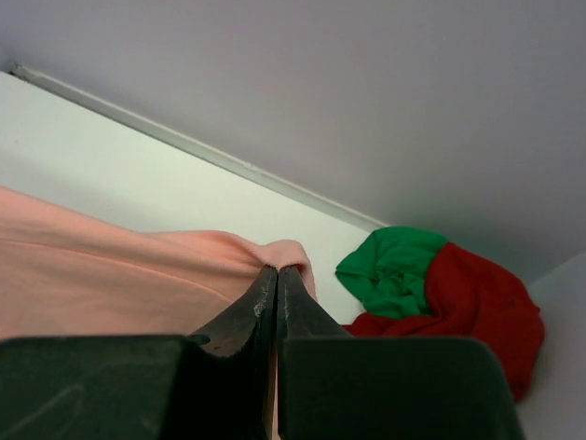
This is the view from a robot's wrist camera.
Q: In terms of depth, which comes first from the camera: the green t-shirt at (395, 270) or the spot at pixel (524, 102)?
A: spot at pixel (524, 102)
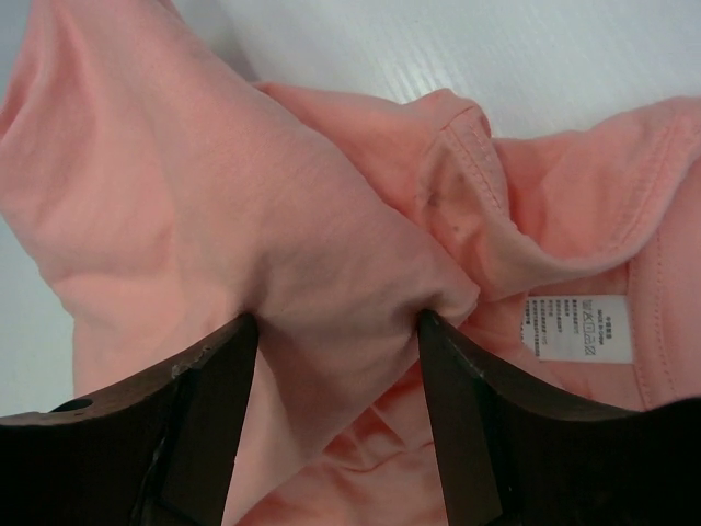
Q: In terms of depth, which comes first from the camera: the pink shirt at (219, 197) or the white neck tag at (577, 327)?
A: pink shirt
